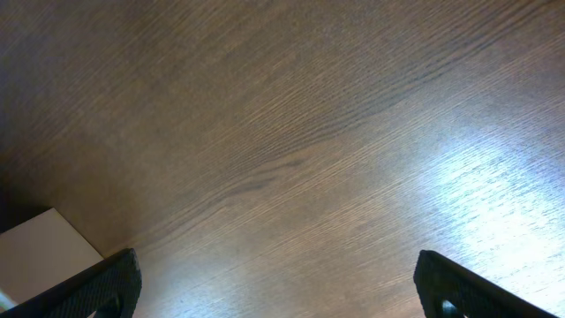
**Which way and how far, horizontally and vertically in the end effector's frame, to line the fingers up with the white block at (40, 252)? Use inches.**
Move 10.6 inches left and 6.1 inches down.

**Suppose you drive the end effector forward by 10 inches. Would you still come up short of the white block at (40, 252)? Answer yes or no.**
No

